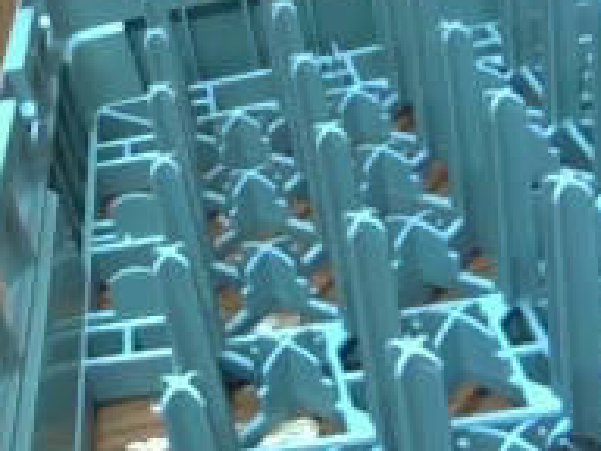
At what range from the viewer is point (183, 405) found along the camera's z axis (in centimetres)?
24.0

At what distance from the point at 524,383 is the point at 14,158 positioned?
0.173 metres

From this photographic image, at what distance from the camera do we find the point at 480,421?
30.8cm

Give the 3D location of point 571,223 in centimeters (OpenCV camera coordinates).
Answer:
(6.6, -0.1, 28.5)

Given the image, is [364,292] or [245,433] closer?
[364,292]

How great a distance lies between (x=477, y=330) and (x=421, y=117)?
0.463ft

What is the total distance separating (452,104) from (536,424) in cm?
12.3

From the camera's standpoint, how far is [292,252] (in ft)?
1.350

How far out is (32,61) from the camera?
0.402m

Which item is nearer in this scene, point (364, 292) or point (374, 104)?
point (364, 292)

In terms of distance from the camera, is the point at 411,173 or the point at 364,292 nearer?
the point at 364,292

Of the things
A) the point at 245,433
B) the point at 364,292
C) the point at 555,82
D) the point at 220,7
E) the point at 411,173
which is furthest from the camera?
the point at 220,7

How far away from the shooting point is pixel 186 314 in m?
0.307

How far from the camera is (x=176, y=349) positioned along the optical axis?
1.025ft

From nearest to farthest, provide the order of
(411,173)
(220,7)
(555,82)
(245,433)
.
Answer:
(245,433)
(411,173)
(555,82)
(220,7)

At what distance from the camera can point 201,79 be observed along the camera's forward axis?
20.83 inches

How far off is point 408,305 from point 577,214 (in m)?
0.102

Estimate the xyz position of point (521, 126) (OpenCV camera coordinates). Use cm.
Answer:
(6.3, -3.0, 32.5)

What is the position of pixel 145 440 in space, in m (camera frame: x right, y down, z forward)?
(-0.053, 0.073, 0.354)

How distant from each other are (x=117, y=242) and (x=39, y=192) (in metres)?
0.070

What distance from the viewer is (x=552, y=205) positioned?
0.283 metres

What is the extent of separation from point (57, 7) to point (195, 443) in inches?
12.08

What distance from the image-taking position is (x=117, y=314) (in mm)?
387
